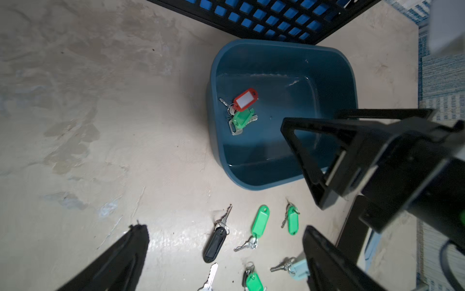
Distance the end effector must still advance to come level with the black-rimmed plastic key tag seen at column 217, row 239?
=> It's 0.086 metres.
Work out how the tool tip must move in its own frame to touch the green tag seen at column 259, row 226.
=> In the gripper's own frame, the offset from the fingertips to the green tag seen at column 259, row 226 is 0.054 metres right, 0.141 metres down and 0.110 metres forward.
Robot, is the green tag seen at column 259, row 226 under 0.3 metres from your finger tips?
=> yep
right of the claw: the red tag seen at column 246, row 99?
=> yep
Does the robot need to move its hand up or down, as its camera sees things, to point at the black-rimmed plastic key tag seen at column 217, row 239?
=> Go down to aim at the black-rimmed plastic key tag seen at column 217, row 239.
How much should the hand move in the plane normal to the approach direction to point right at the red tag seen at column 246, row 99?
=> The in-plane displacement from the gripper axis to the red tag seen at column 246, row 99 amounts to 0.032 metres right and 0.029 metres up.
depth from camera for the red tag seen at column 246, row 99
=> 0.248 metres.
